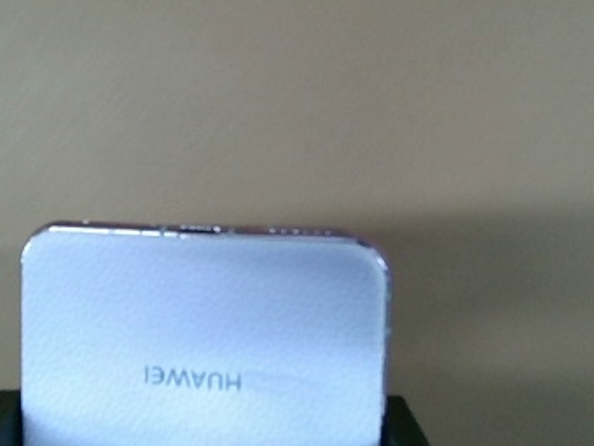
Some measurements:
The point at <325, 287> closer than the point at <540, 392>?
a: No b: Yes
b
What's the spatial distance between the point at <451, 434> and the phone near <201, 378>?
a: 15 cm b: 10 cm c: 22 cm
b
Is the phone near <201, 378> nearer than 10 cm to the camera or not?
a: Yes b: No
b
I need to know: is the point at <65, 331> over 20 cm from the camera?
a: No b: Yes
a
Taking 10 cm as the threshold, is the point at <301, 146> beyond it from the camera?
a: No b: Yes
b
